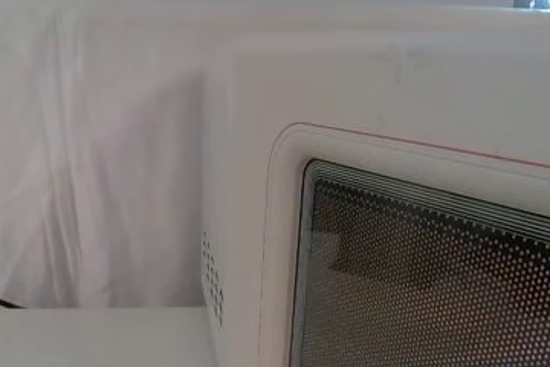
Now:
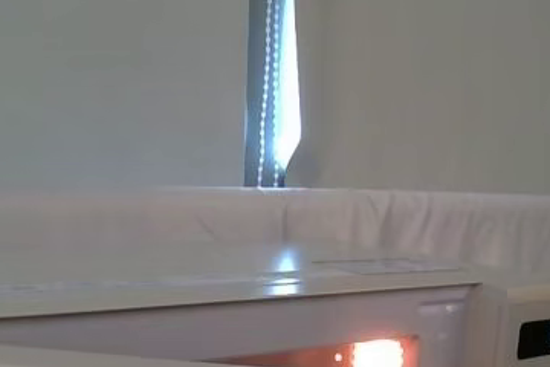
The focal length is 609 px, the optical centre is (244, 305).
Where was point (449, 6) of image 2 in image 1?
out of view
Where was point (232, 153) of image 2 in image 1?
out of view
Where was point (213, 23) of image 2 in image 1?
out of view
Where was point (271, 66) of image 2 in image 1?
out of view
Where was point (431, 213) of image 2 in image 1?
out of view
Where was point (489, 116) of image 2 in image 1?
out of view
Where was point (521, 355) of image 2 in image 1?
out of view
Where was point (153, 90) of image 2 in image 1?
out of view
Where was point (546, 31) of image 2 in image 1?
out of view
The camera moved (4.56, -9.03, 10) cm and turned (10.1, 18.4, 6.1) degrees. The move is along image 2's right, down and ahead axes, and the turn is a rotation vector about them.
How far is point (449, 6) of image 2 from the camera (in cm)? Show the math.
Match in image 1: out of view, so can't triangulate
Estimated depth ≈ 93.1 cm
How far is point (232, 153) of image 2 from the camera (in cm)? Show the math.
Match in image 1: out of view, so can't triangulate
Estimated depth ≈ 86.8 cm
